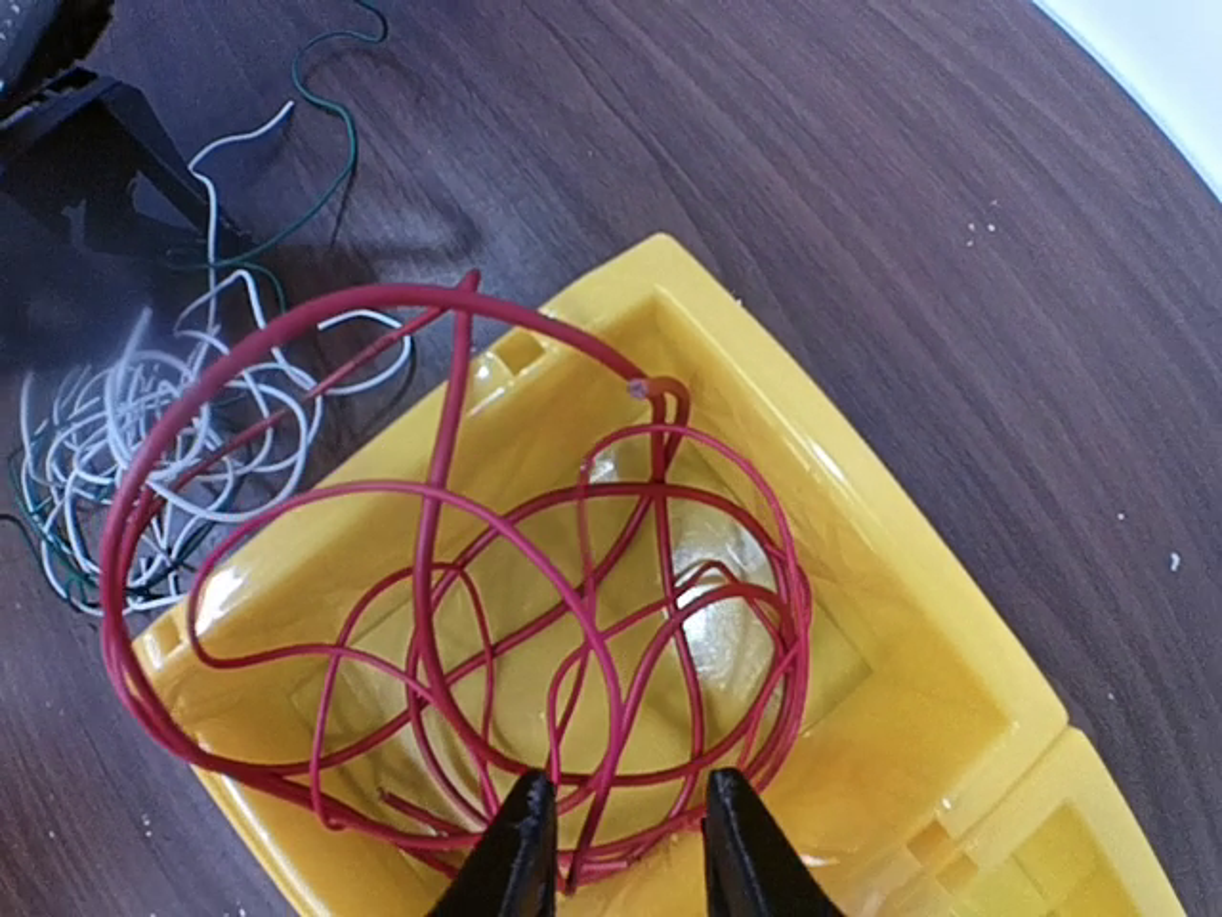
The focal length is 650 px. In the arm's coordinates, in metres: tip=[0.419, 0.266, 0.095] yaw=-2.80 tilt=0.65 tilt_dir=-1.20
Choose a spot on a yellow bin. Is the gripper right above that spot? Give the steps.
Yellow bin: at (936, 791)
Where the gripper would land: (637, 721)
Gap right in the image: about 0.054 m
Gap up in the image: about -0.006 m
Image right, in the arm's axes = (cos(yaw), sin(yaw)) = (cos(-2.80), sin(-2.80)) = (-0.942, -0.335)
Image up, in the arm's axes = (-sin(yaw), cos(yaw)) = (0.335, -0.942)
Move = gap right * image right + gap up * image up = 0.054 * (-0.942, -0.335) + (-0.006) * (0.335, -0.942) = (-0.053, -0.012) m
Target = tip + move = (0.419, 0.266) + (-0.053, -0.012) = (0.366, 0.254) m
Distance to move = sqrt((-0.053)^2 + (-0.012)^2) = 0.054 m
Lined up (within 0.02 m)? 0.054 >= 0.02, so no
